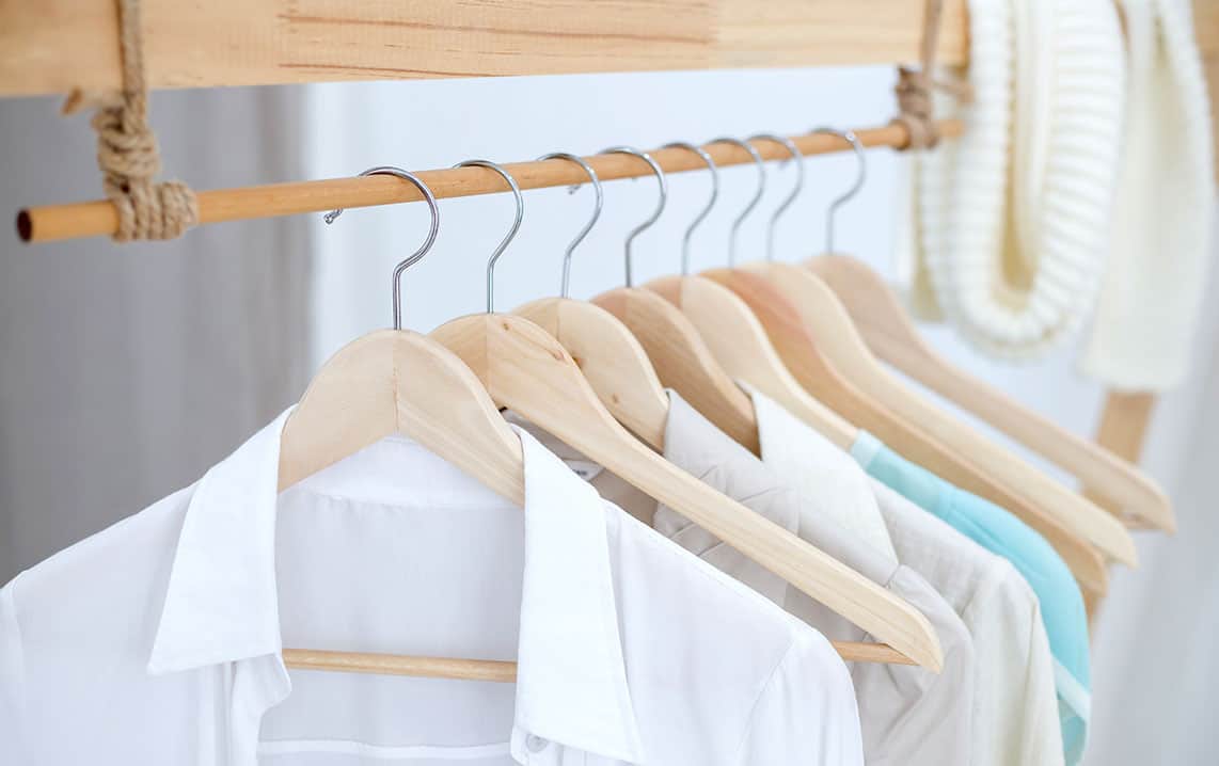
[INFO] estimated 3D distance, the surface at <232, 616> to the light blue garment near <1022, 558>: 43.7 centimetres.
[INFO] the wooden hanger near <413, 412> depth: 89.5 centimetres.
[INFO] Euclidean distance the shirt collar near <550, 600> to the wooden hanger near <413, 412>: 11.6 centimetres.
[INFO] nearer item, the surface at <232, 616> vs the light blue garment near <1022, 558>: The surface at <232, 616>.
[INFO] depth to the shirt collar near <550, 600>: 87.5 centimetres.
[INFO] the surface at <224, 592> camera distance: 87.5 centimetres.
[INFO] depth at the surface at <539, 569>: 87.2 centimetres.
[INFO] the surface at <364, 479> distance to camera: 94.2 centimetres.
